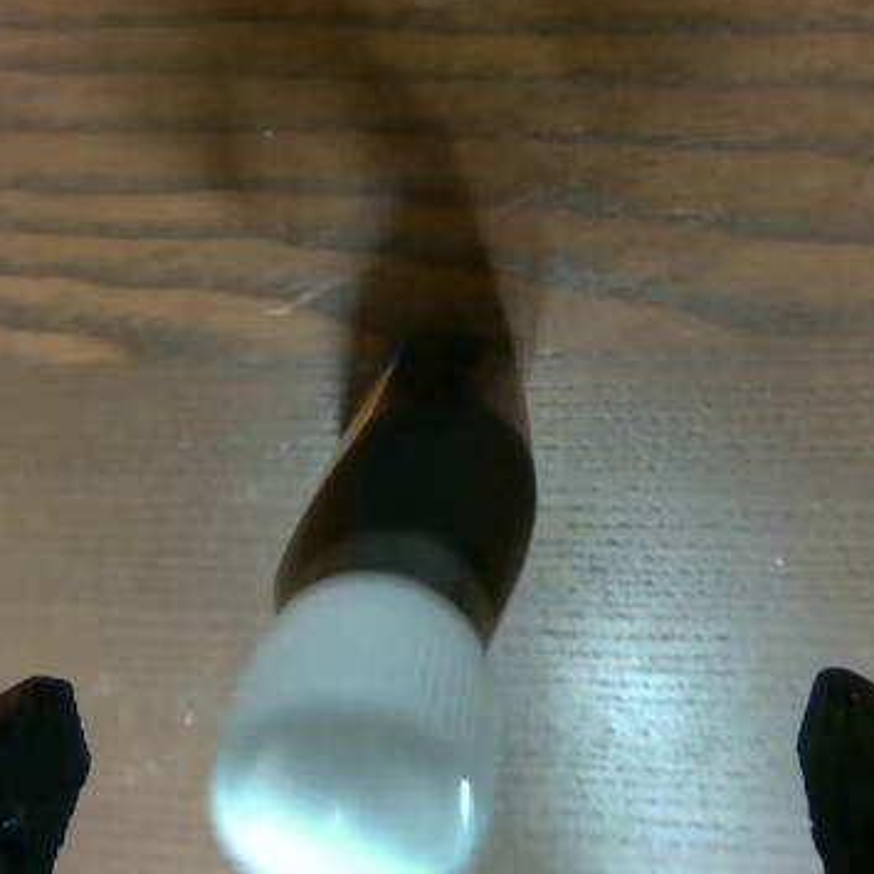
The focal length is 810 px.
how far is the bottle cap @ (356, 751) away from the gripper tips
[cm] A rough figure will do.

About 2 centimetres straight-line.

